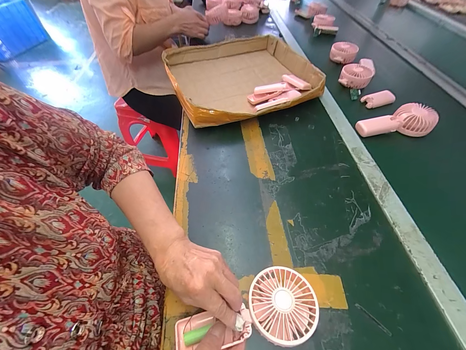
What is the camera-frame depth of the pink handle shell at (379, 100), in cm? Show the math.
Opposite edges: (361, 102), (393, 94)
Physical span parallel to the image plane ≈ 9.6 cm
Apparent span = √((393 - 361)² + (102 - 94)²) = 33 px
Focal length ≈ 200 px
Depth = focal length × physical span / apparent span = 200 × 9.6 / 33 = 58.2 cm
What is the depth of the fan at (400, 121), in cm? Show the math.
Opposite edges: (356, 122), (438, 122)
Physical span parallel to the image plane ≈ 19.9 cm
Apparent span = 438 - 356 = 82 px
Depth = focal length × physical span / apparent span = 200 × 19.9 / 82 = 48.5 cm
